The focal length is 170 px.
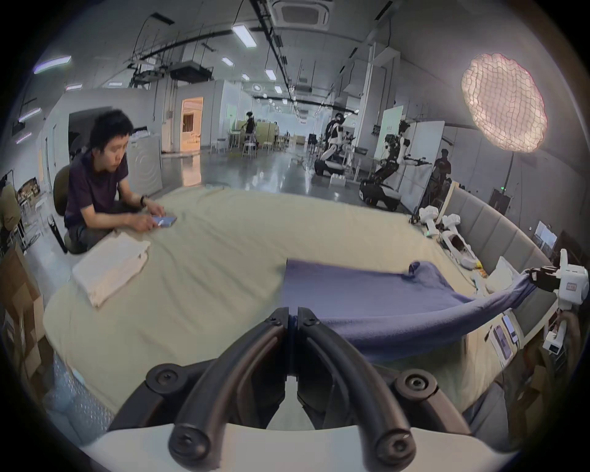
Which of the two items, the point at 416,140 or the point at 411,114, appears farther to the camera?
the point at 411,114

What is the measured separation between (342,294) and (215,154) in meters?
6.022

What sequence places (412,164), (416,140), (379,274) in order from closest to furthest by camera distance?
1. (379,274)
2. (412,164)
3. (416,140)

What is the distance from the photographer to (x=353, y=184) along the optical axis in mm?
3719

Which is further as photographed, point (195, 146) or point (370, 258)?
point (195, 146)

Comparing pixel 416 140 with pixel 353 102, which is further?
pixel 353 102

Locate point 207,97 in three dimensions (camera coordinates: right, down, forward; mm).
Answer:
(-3295, -5216, 4568)

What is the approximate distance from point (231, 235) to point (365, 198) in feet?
8.444

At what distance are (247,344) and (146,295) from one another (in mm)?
440

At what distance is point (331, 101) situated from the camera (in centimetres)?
558.2

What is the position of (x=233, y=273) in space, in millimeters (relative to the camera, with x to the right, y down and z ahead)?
(-168, 99, 447)

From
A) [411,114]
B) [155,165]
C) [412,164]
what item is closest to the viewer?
[155,165]

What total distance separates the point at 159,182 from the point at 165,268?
7.701ft

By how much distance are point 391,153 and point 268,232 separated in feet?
8.969

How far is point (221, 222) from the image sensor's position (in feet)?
2.145

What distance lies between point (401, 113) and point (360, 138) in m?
2.475

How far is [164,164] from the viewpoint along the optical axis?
370.1 cm

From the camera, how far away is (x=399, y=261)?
61.6 cm

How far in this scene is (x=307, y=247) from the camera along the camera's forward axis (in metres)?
0.601

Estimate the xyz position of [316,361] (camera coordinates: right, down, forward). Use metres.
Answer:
(0.010, 0.060, 0.070)

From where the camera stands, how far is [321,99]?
18.319 ft

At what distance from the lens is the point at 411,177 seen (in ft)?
8.985

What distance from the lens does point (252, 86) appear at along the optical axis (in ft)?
17.292
